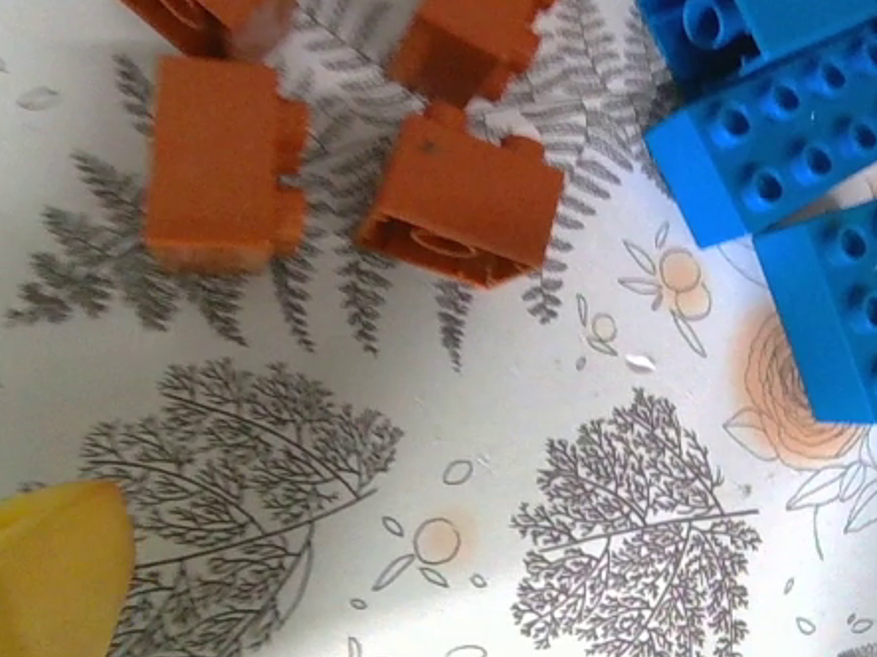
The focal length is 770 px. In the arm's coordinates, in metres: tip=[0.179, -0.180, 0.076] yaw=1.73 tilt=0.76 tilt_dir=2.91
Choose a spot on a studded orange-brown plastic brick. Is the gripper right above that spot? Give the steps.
Studded orange-brown plastic brick: pixel (228, 135)
Going straight down, the gripper lands at: (397, 477)
Error right in the picture ~ -0.037 m
Error up in the picture ~ 0.057 m
Picture right, in the arm's axes = (cos(yaw), sin(yaw)) = (cos(1.73), sin(1.73)) = (-0.159, 0.987)
Picture up, in the arm's axes = (-sin(yaw), cos(yaw)) = (-0.987, -0.159)
Move = error right * picture right + error up * picture up = -0.037 * (-0.159, 0.987) + 0.057 * (-0.987, -0.159) = (-0.050, -0.046) m
Target = tip + move = (0.179, -0.180) + (-0.050, -0.046) = (0.129, -0.226) m
Length of the move = sqrt((-0.050)**2 + (-0.046)**2) = 0.068 m
Lined up (within 0.02 m)? 0.068 >= 0.02, so no
